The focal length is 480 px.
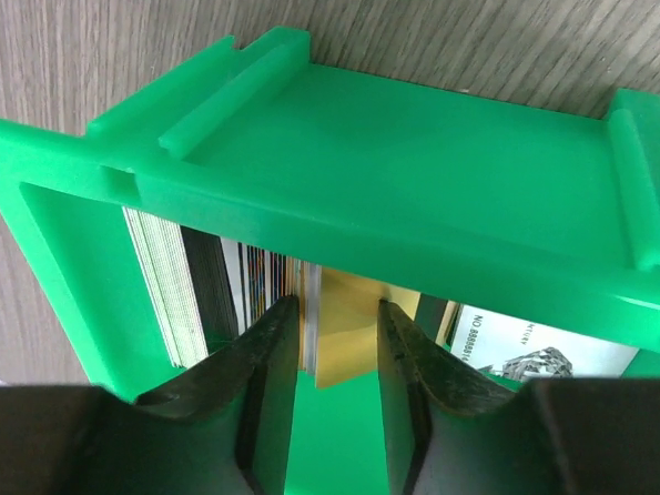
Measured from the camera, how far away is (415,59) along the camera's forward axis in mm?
129

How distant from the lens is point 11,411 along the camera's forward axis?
0.033 metres

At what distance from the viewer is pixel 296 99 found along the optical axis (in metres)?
0.110

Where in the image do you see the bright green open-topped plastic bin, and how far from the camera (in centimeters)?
(407, 165), 8.9 centimeters

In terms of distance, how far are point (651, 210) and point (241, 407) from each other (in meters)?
0.066

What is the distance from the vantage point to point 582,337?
14.6 centimetres

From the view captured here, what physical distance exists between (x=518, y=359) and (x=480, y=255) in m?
0.113

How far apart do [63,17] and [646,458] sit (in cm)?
19.2

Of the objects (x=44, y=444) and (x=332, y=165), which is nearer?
(x=44, y=444)

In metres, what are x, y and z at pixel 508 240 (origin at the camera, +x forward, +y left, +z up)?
(0.071, -0.027, 0.001)

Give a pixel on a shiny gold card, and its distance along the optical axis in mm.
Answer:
[349,337], 150 mm

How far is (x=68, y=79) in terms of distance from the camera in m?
0.176

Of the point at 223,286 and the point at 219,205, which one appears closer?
the point at 219,205

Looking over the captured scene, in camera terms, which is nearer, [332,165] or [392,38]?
[332,165]

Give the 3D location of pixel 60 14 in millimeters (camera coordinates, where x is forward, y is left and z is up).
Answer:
(160, 89, 77)

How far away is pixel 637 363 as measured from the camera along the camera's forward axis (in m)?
0.144

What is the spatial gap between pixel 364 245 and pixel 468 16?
8.1 centimetres

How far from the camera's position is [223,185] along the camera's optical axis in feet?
0.244

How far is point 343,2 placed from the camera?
12.6cm
